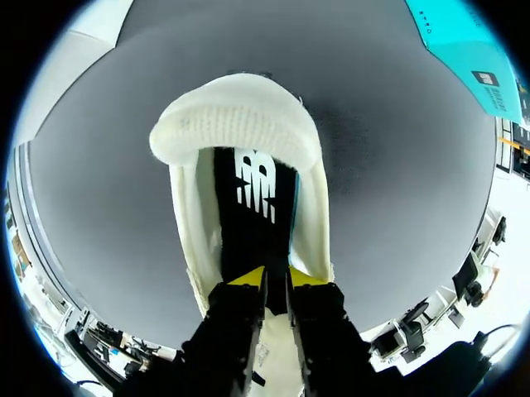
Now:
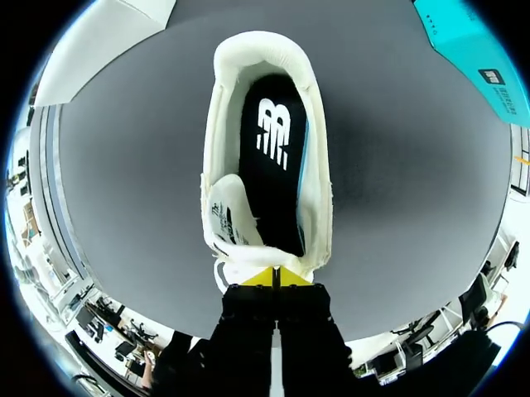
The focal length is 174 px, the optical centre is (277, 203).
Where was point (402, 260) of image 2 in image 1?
[393, 267]
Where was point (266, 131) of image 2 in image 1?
[247, 183]
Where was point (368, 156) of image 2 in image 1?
[360, 183]
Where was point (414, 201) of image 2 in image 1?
[404, 215]
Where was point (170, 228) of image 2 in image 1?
[158, 272]
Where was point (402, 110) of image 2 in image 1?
[395, 125]
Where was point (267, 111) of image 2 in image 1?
[245, 158]
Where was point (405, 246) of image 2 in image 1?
[395, 256]
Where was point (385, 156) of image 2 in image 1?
[377, 179]
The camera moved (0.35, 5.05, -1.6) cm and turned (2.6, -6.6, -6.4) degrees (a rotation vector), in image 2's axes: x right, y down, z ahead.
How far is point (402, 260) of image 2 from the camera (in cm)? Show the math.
In image 1: (393, 267)
Lens distortion: too large to triangulate
Depth by eye ≈ 23.2 cm
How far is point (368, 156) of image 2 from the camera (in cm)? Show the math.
In image 1: (360, 183)
Lens distortion: too large to triangulate
Depth by eye ≈ 17.5 cm
